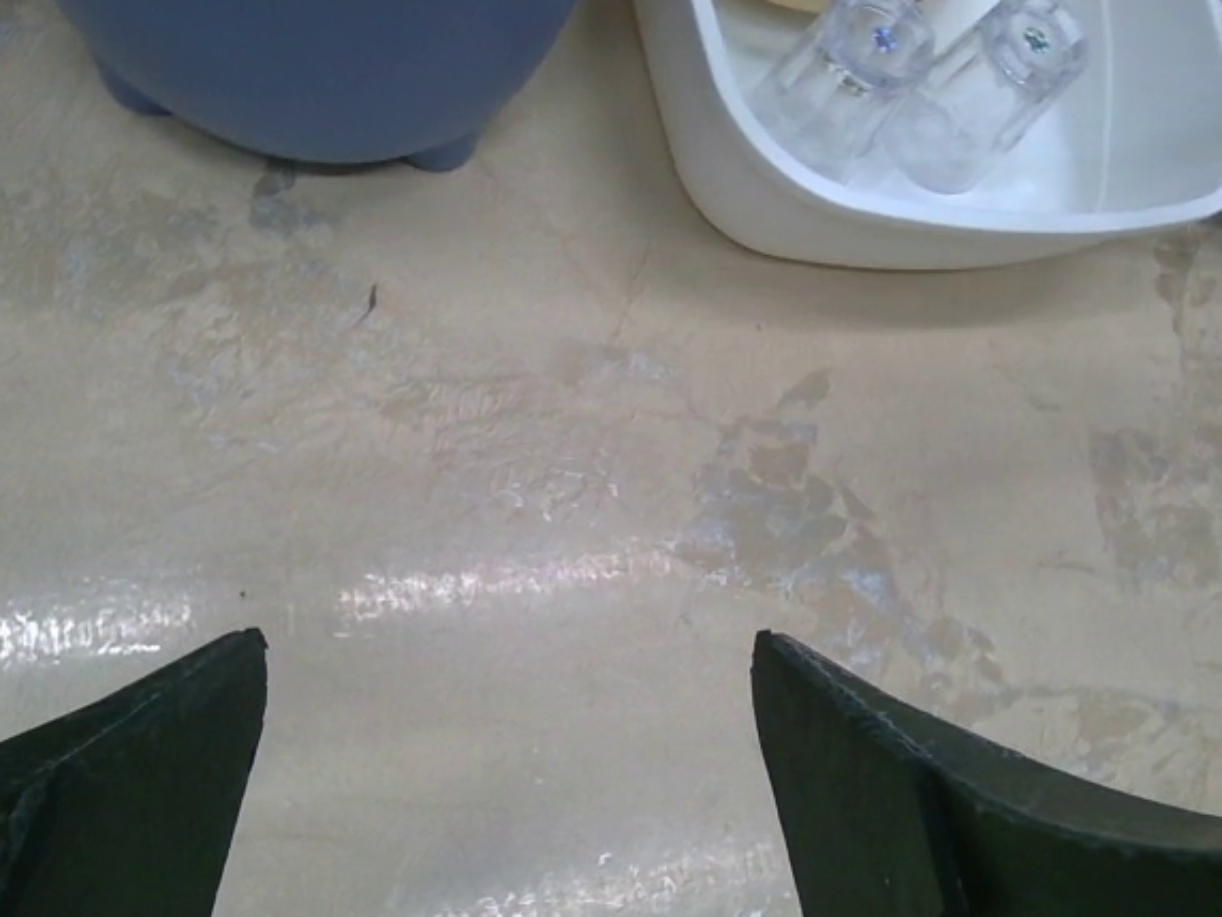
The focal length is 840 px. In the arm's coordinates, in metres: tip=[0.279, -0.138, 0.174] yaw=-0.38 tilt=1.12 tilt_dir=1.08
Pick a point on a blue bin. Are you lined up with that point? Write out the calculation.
Blue bin: pixel (315, 69)
Spot straight below the gripper: (419, 696)
Error right in the picture ~ -0.049 m
Error up in the picture ~ 0.184 m
Picture right, in the arm's axes = (cos(yaw), sin(yaw)) = (cos(-0.38), sin(-0.38)) = (0.929, -0.371)
Picture up, in the arm's axes = (-sin(yaw), cos(yaw)) = (0.371, 0.929)
Move = error right * picture right + error up * picture up = -0.049 * (0.929, -0.371) + 0.184 * (0.371, 0.929) = (0.023, 0.189) m
New position = tip + move = (0.279, -0.138) + (0.023, 0.189) = (0.302, 0.051) m
Distance to move = sqrt(0.023**2 + 0.189**2) = 0.190 m
Lined up (within 0.02 m)? 0.190 >= 0.02, so no
